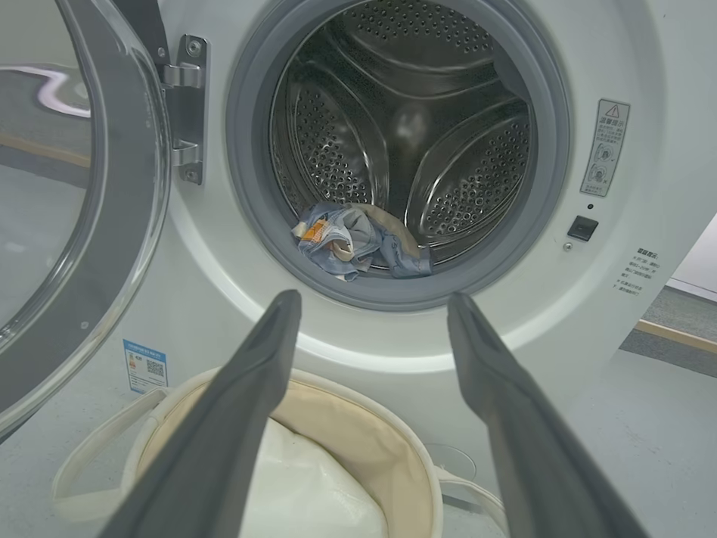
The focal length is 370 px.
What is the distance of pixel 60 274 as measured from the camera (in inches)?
11.65

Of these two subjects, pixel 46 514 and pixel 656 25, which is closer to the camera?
pixel 656 25

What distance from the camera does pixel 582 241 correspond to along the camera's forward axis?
354 mm

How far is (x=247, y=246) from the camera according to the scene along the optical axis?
0.448 metres

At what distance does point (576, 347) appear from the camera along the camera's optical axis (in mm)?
395

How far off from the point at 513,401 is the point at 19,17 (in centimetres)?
30.8

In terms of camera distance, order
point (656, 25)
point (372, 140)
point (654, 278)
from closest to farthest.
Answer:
1. point (656, 25)
2. point (654, 278)
3. point (372, 140)

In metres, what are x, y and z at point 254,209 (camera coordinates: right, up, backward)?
(-0.115, 0.066, -0.422)

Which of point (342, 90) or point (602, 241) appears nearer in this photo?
point (602, 241)

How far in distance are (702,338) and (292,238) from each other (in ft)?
4.339

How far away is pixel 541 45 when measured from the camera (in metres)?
0.283

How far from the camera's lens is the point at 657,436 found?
32.05 inches

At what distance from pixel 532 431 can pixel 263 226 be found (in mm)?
402

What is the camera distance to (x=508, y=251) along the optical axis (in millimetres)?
376

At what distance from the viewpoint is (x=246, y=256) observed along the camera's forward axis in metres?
0.455

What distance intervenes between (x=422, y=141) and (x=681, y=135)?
44.1cm

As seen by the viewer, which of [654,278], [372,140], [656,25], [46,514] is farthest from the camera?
[372,140]

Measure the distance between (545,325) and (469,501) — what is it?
0.344m

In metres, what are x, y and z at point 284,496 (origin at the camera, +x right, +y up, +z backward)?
(-0.091, -0.279, -0.467)

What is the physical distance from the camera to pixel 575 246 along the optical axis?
0.359 meters

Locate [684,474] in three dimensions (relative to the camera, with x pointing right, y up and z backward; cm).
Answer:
(69.3, -44.2, -73.4)

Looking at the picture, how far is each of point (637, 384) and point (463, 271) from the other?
0.921m

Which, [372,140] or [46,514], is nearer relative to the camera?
[46,514]
